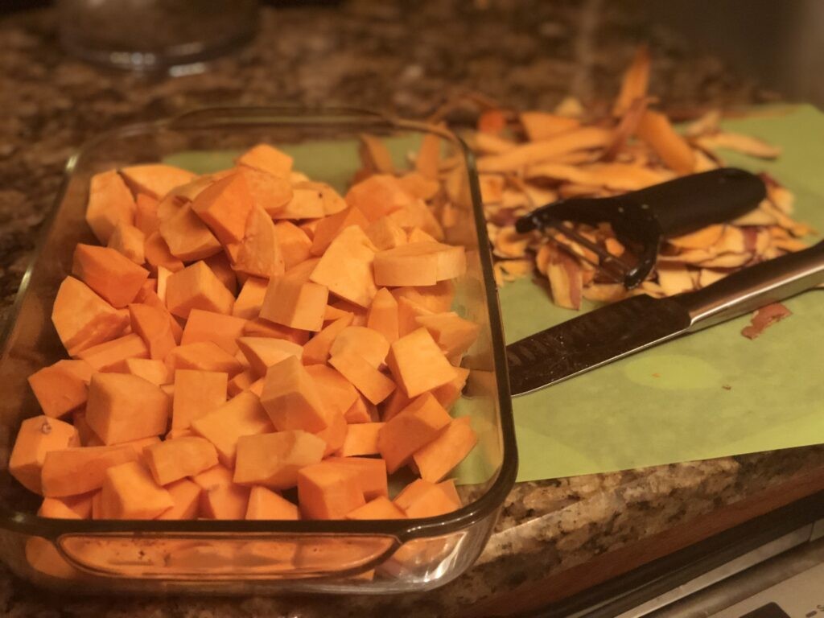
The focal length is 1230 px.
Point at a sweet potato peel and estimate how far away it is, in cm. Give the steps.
Pixel: (765, 319)
Edge pixels: (742, 334), (785, 306)
Span in the image = √((785 - 742)² + (334 - 306)²) = 51 px
Physical span ≈ 2.5 cm
Distance = focal length × physical span / span in the image = 1230 × 2.5 / 51 = 60.3 cm
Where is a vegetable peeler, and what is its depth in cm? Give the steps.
Pixel: (651, 216)
Edge pixels: (520, 232), (764, 190)
Span in the image = √((764 - 520)² + (232 - 190)²) = 248 px
Physical span ≈ 12.7 cm
Distance = focal length × physical span / span in the image = 1230 × 12.7 / 248 = 63.0 cm
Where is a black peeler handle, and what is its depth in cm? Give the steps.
Pixel: (700, 199)
Edge pixels: (621, 199), (764, 187)
Span in the image = √((764 - 621)² + (199 - 187)²) = 144 px
Physical span ≈ 7.5 cm
Distance = focal length × physical span / span in the image = 1230 × 7.5 / 144 = 64.1 cm
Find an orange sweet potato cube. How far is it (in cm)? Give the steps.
Pixel: (80, 468)
Edge pixels: (43, 482), (133, 450)
Span in the image = √((133 - 43)² + (482 - 450)²) = 96 px
Physical span ≈ 3.8 cm
Distance = focal length × physical span / span in the image = 1230 × 3.8 / 96 = 48.7 cm
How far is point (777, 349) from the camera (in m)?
0.587
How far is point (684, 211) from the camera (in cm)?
62.8
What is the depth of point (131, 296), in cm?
55.5
